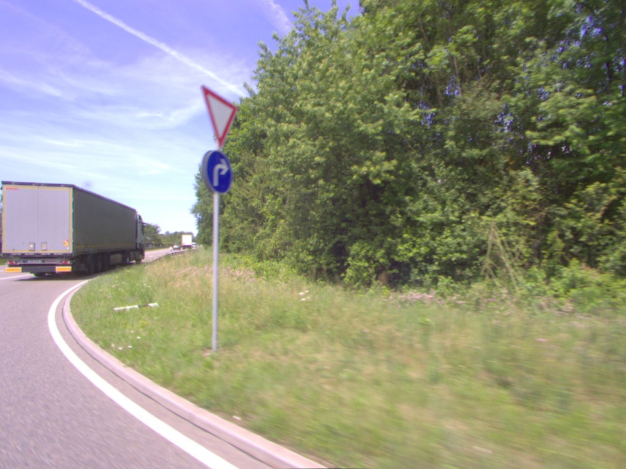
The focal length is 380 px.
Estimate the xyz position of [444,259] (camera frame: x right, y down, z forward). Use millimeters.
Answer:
(3648, 670, 10489)

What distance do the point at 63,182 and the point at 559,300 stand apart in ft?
59.8

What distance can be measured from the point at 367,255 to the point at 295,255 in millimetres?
4160

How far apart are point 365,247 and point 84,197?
13749 millimetres

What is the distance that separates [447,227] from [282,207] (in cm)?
1082

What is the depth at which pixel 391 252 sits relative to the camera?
11.7m

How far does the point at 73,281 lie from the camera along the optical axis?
1580 centimetres

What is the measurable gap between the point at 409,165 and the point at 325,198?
9.95 feet

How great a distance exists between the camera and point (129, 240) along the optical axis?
89.7 ft

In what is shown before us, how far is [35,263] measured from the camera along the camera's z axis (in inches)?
674

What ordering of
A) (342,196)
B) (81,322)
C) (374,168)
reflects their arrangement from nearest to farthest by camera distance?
1. (81,322)
2. (374,168)
3. (342,196)

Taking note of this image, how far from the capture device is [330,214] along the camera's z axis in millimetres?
13139

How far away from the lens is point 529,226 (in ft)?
33.7

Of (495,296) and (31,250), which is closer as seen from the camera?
(495,296)

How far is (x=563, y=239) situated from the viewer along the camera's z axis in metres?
10.0

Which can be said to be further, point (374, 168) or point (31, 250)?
point (31, 250)

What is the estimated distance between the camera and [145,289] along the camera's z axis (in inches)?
459

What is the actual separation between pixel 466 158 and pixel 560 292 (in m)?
4.45

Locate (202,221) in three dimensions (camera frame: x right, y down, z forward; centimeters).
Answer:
(-1281, -145, 4511)

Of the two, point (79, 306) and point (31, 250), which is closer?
point (79, 306)

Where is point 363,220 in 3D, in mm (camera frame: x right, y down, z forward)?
(1645, -440, 12389)

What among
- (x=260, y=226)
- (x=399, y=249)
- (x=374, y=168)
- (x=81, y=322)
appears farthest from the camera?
(x=260, y=226)

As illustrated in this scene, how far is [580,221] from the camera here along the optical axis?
31.0 feet
